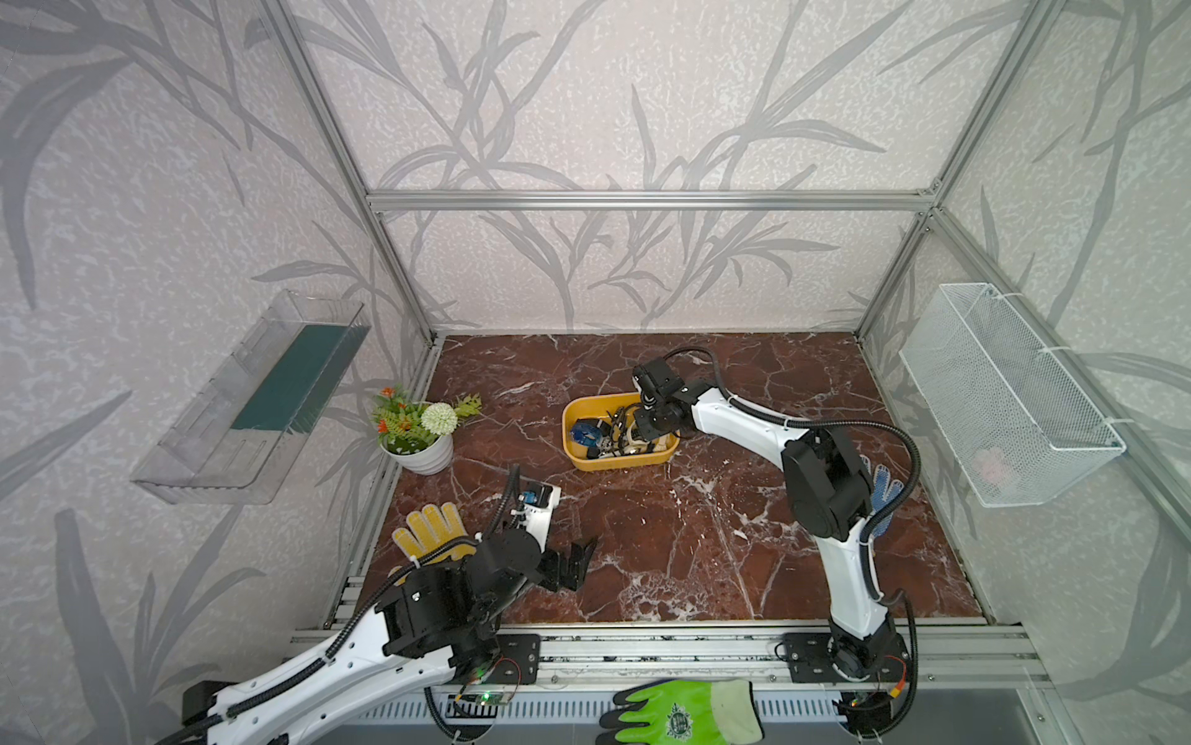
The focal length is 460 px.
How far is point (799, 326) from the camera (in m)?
1.267
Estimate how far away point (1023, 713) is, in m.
0.711
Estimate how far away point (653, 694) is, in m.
0.705
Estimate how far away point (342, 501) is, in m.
0.912
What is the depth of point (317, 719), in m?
0.534
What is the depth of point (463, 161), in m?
0.916
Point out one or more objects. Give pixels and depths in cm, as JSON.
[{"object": "blue translucent watch", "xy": [588, 432], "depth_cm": 97.4}, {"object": "white wire mesh basket", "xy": [1002, 428], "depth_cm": 79.9}, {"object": "horizontal aluminium frame bar", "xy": [378, 200], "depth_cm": 94.7}, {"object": "potted artificial flower plant", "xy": [419, 439], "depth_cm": 90.1}, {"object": "aluminium frame post", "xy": [297, 52], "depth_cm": 74.7}, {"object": "green work glove", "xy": [645, 712], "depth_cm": 69.2}]
